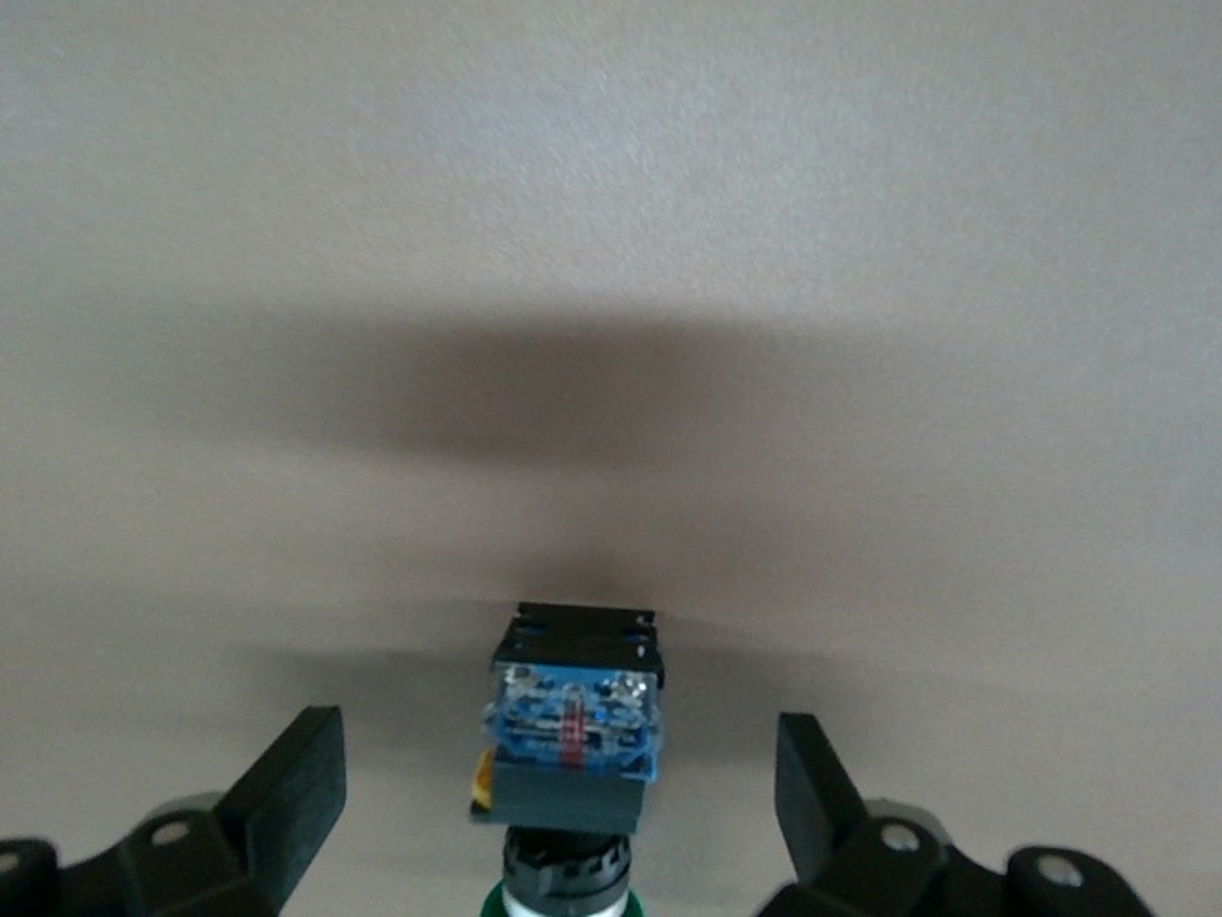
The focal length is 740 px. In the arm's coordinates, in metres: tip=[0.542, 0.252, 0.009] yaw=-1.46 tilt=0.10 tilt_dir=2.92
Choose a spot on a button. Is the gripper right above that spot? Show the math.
Button: pixel (573, 717)
Spot straight below the gripper: (567, 730)
Error right in the picture ≈ 0.002 m
Error up in the picture ≈ 0.013 m
Picture right, in the arm's axes = (cos(yaw), sin(yaw)) = (cos(-1.46), sin(-1.46)) = (0.111, -0.994)
Picture up, in the arm's axes = (-sin(yaw), cos(yaw)) = (0.994, 0.111)
Move = error right × picture right + error up × picture up = 0.002 × (0.111, -0.994) + 0.013 × (0.994, 0.111) = (0.013, -0.001) m
Target = tip + move = (0.542, 0.252) + (0.013, -0.001) = (0.555, 0.251) m
Length of the move = √(0.013² + (-0.001)²) = 0.013 m
Lined up (within 0.02 m)? 0.013 < 0.02, so yes
